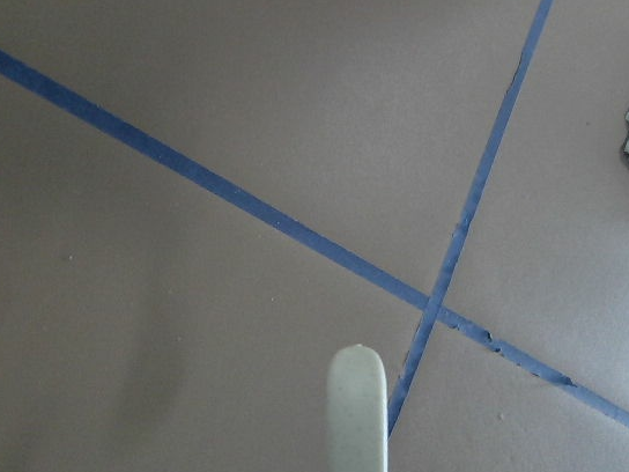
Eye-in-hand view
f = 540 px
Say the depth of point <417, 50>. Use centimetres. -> It's 34.1cm away.
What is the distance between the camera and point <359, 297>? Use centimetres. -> About 31.3cm from the camera.
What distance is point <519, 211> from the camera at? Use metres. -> 0.369m, roughly.
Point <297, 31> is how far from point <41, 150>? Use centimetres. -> roughly 15.2cm
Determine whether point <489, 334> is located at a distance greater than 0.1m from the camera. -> yes
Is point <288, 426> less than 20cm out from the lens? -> no
